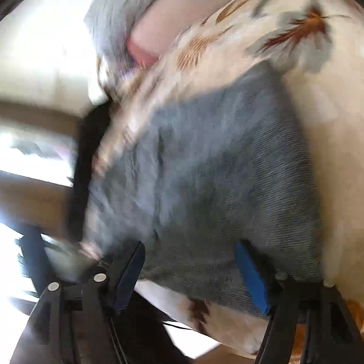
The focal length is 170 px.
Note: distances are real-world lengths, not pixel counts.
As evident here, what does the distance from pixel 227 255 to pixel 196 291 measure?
44 millimetres

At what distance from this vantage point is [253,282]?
2.88 inches

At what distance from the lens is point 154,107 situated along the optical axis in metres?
0.374

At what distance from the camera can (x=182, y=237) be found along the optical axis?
0.154 metres

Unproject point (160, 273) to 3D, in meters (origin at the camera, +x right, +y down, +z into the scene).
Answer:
(-0.022, 0.092, 0.158)

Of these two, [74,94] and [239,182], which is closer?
[239,182]

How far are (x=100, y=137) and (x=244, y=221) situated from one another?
782 millimetres

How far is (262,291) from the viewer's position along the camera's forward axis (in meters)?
0.062

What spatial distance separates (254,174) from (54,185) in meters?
1.290

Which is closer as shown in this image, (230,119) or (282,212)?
(282,212)

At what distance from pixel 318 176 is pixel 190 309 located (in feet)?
0.560

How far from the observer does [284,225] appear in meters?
0.086

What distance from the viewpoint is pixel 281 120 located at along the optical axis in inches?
3.96

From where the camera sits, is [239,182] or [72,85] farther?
[72,85]

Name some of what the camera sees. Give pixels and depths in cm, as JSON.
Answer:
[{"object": "pants", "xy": [227, 179], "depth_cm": 13.1}]

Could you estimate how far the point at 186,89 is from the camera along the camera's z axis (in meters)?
0.270

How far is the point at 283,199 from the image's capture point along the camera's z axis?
0.297 ft

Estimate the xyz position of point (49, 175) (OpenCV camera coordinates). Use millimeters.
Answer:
(-986, -77, 1008)
